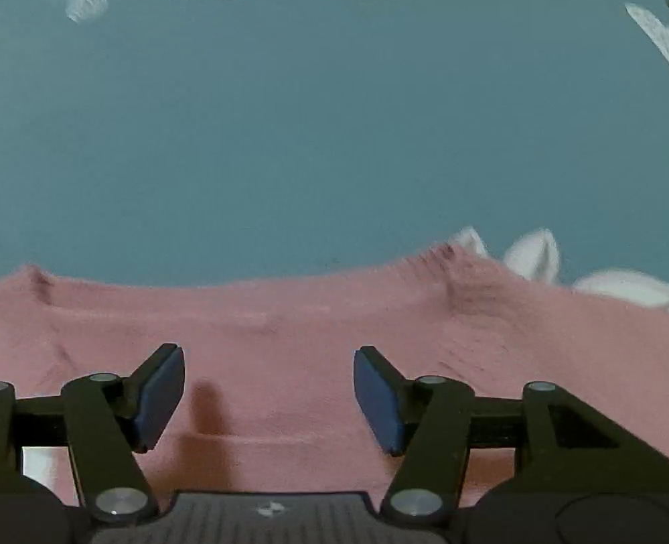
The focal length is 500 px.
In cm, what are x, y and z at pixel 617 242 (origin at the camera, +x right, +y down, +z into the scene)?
(13.3, -1.2, 20.6)

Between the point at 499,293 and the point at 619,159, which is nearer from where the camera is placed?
the point at 499,293

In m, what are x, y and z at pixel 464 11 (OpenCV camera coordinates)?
(0.099, -0.184, 0.317)

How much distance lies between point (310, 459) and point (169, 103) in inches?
8.36

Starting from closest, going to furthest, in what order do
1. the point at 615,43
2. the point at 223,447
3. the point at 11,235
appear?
1. the point at 223,447
2. the point at 11,235
3. the point at 615,43

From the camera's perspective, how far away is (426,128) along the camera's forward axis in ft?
0.815

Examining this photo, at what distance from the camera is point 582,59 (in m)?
0.286

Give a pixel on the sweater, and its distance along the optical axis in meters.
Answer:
[521, 356], 0.174 meters

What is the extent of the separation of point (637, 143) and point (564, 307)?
0.444 ft

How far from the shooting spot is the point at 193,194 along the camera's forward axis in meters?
0.228

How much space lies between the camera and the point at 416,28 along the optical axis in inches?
11.92

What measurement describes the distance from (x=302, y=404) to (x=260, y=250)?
2.77 inches

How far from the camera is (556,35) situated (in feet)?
0.987

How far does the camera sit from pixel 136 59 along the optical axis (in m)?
0.297

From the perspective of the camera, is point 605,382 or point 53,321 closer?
point 605,382

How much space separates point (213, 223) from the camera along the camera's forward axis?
0.717 ft

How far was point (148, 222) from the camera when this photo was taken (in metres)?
0.220

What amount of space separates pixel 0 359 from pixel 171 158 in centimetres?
13.2
